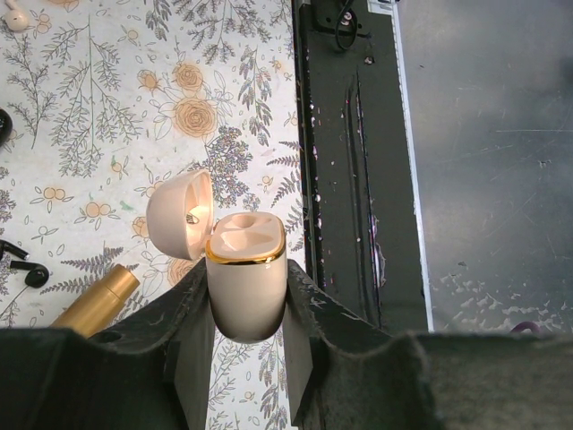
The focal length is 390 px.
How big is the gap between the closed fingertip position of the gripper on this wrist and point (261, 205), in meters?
0.229

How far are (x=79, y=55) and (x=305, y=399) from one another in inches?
14.43

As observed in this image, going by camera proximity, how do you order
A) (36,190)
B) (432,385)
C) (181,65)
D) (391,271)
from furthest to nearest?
(391,271), (181,65), (36,190), (432,385)

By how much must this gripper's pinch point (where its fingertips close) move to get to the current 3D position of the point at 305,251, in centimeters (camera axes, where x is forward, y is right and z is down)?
(23.8, 3.3, 1.6)

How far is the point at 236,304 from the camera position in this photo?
0.102m

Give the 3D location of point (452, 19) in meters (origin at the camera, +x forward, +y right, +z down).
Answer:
(0.525, 0.217, -0.257)

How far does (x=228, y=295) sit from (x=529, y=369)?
0.077m

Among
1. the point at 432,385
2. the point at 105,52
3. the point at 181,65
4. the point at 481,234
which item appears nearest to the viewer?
the point at 432,385

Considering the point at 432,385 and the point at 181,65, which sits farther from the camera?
the point at 181,65

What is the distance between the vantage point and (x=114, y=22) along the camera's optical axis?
13.80 inches

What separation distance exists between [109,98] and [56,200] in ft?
0.340

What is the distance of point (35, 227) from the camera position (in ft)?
0.969

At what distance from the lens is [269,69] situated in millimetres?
407

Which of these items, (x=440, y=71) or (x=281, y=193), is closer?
(x=281, y=193)

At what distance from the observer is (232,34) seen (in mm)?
397

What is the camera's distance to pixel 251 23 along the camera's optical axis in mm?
408

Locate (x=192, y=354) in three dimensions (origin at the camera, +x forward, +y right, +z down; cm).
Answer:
(8.6, -2.2, 3.2)

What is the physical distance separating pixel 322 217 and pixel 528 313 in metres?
0.291

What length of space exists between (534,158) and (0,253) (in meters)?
0.615

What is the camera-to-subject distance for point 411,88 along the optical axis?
1.555 feet

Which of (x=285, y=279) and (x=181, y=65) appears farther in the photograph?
(x=181, y=65)

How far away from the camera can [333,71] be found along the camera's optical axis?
0.435m

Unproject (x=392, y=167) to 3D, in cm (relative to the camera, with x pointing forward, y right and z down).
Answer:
(44.1, 11.7, -5.3)

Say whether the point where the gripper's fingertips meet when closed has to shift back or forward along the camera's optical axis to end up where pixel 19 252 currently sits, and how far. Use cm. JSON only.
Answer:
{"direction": "forward", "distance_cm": 13.6}

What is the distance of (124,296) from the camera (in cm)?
29.4

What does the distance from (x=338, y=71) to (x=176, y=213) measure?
1.270 feet

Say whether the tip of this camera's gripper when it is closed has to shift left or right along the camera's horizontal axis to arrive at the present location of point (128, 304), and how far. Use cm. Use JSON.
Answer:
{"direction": "left", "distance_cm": 11.8}
